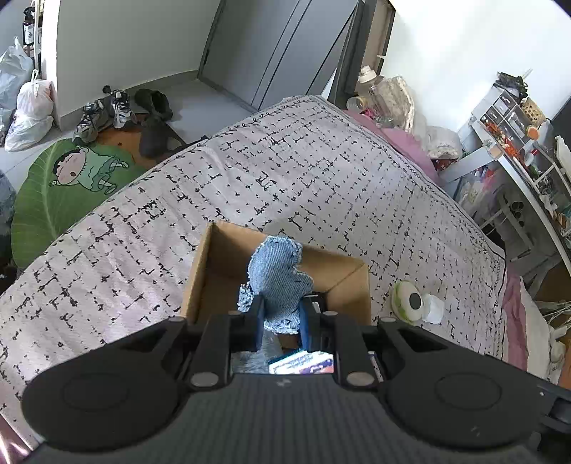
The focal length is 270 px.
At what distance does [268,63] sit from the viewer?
114.3 cm

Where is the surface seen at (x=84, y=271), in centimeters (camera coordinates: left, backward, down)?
(20.5, -21.8, 3.4)

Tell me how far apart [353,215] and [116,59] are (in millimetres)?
1206

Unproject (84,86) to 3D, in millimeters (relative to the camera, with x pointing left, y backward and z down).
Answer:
(855, -760, -656)

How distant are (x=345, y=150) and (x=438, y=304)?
360mm

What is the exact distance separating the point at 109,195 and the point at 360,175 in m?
0.784

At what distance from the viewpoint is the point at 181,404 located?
0.049 meters

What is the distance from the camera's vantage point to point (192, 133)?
3.591ft

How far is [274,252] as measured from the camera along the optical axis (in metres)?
0.146

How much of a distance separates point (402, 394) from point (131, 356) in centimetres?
7.3

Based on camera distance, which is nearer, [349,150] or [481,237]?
[349,150]

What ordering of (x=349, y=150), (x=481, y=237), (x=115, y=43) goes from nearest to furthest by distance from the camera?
(x=349, y=150) < (x=481, y=237) < (x=115, y=43)

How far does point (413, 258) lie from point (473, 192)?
72.8 centimetres

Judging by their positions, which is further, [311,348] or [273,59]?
[273,59]

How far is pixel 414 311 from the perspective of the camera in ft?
1.077

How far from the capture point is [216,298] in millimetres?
269

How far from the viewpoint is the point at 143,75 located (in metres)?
1.021

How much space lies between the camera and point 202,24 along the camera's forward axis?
1.041 meters

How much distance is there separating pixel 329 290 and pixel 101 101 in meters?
1.181

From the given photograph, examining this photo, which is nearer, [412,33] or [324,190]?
[324,190]

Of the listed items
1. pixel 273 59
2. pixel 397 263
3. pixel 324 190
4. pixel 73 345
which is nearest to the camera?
pixel 73 345

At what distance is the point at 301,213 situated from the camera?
15.26 inches

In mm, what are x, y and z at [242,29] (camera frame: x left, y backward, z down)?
(214, -1072, -1103)
